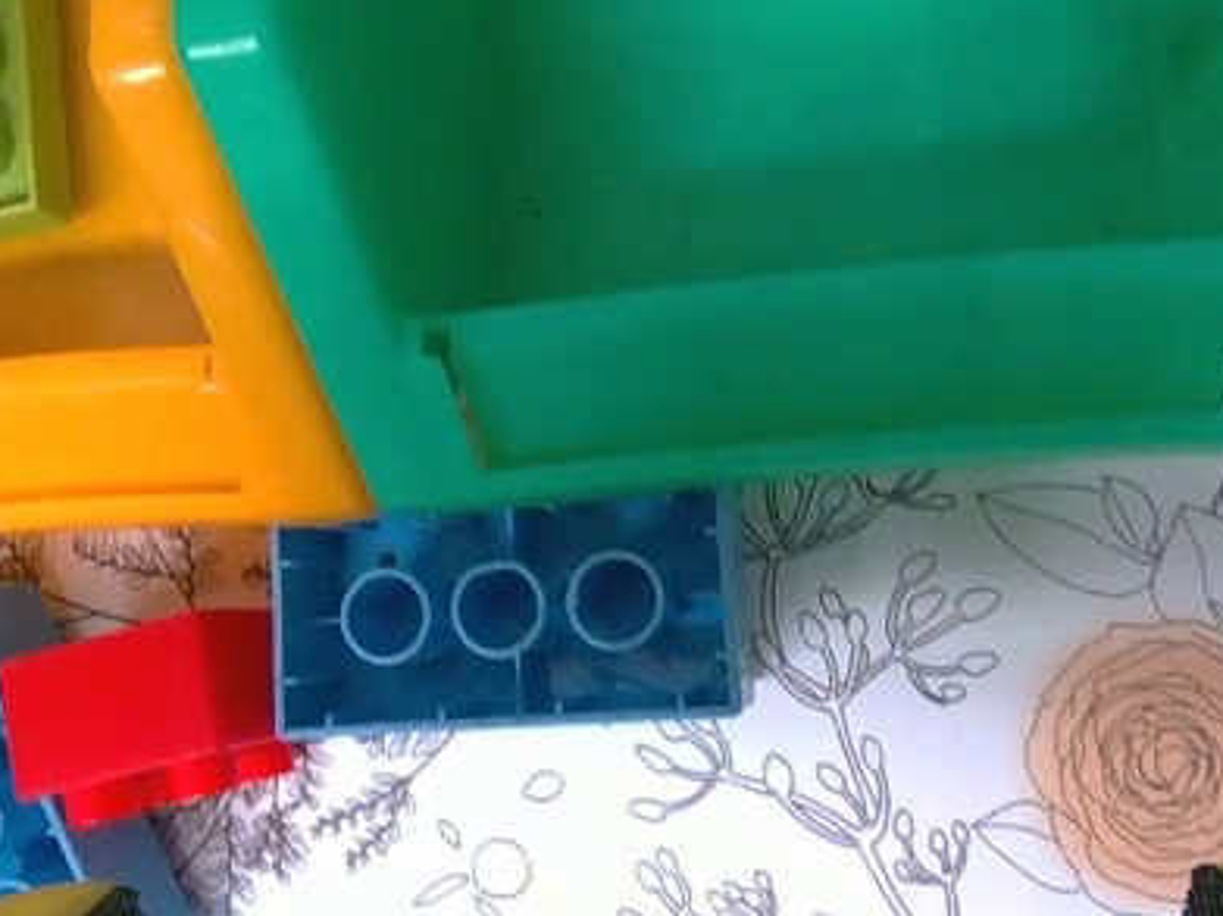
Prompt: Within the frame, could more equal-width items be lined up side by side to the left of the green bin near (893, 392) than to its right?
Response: Yes

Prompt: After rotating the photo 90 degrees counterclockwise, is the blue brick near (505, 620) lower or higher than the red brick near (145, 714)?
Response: Higher

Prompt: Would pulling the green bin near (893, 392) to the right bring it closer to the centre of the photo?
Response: No

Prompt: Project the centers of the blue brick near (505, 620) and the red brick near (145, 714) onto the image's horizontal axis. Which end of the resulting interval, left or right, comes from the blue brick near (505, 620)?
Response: Right

